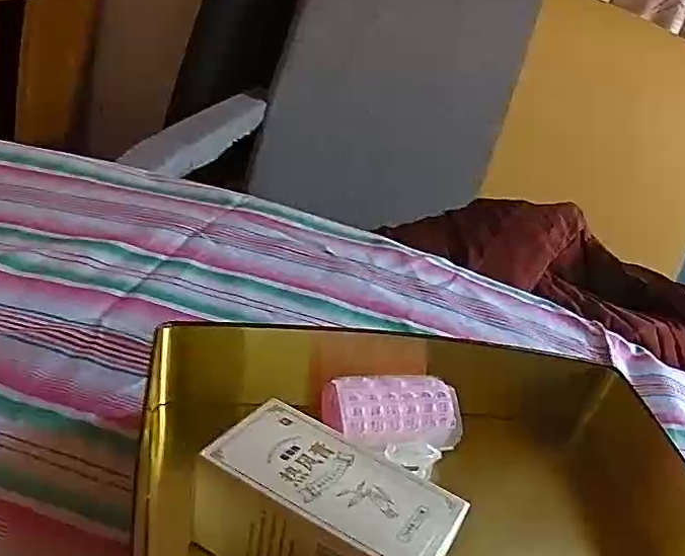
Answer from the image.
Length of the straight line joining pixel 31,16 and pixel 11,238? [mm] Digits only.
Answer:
799
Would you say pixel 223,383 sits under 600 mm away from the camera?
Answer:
yes
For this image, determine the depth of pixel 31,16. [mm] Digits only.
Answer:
1009
